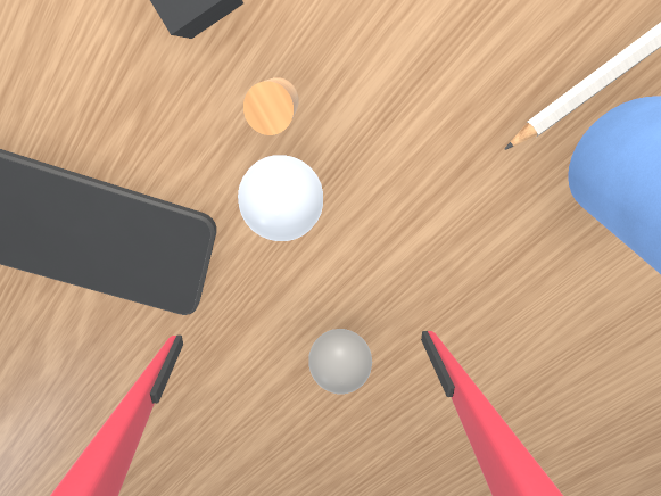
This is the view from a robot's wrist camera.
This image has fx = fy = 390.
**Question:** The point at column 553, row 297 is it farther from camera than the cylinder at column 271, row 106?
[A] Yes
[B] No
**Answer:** A

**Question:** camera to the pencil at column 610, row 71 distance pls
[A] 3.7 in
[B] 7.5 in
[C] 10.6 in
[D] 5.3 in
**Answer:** B

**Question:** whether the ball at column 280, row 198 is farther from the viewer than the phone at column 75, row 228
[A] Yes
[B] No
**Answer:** B

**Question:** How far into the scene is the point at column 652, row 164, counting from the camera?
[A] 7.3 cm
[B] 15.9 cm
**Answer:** B

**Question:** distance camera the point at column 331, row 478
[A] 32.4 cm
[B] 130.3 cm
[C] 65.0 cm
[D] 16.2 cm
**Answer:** A

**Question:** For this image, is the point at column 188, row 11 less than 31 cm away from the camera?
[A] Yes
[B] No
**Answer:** A

